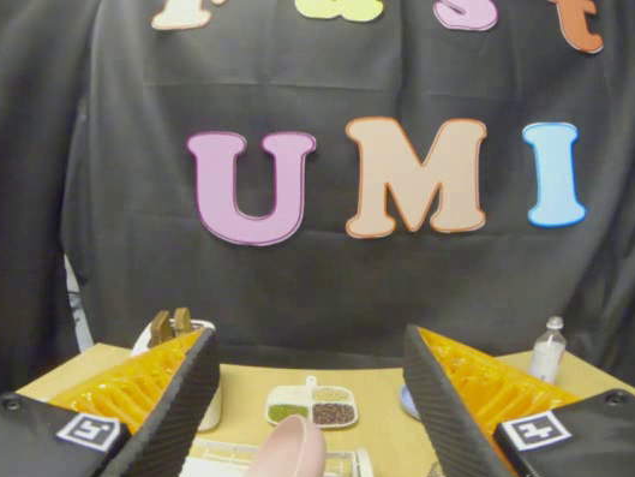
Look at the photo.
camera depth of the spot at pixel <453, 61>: 94 centimeters
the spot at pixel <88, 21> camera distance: 83 centimeters
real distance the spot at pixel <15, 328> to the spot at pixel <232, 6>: 115 centimeters
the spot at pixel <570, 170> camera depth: 95 centimeters
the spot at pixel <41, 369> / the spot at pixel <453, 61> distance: 147 centimeters
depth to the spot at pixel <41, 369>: 79 centimeters
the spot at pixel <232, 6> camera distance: 90 centimeters
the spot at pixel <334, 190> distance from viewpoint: 97 centimeters
